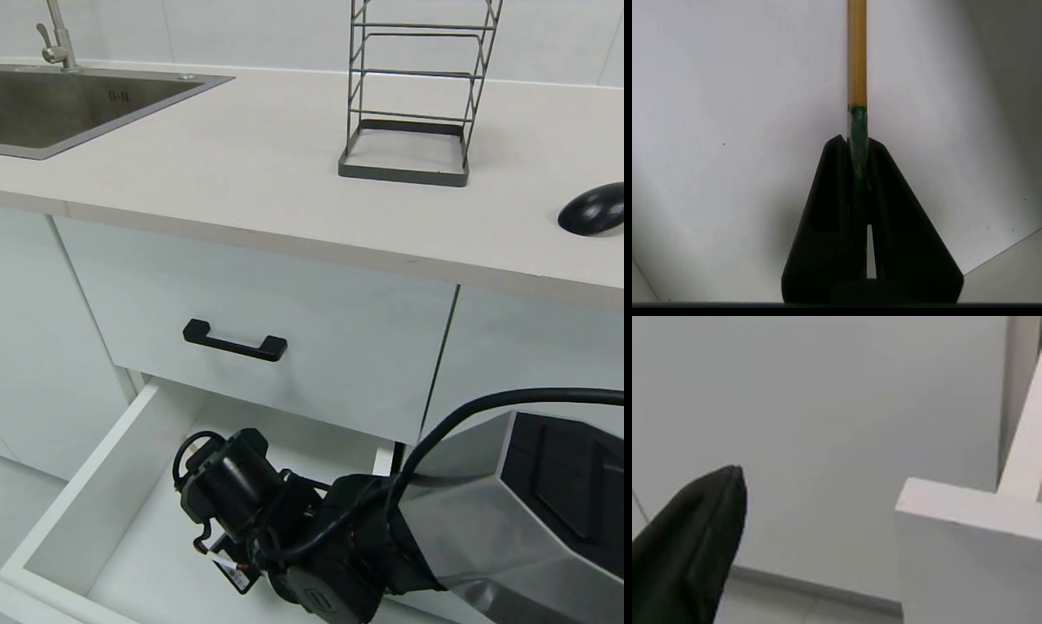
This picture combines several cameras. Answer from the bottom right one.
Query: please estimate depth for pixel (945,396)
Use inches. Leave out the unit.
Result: 19.7
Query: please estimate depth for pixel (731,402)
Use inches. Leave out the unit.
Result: 23.2
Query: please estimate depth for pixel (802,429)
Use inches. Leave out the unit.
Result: 22.9
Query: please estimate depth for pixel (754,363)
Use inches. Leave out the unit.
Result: 21.6
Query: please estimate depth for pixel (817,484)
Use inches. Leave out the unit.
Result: 24.6
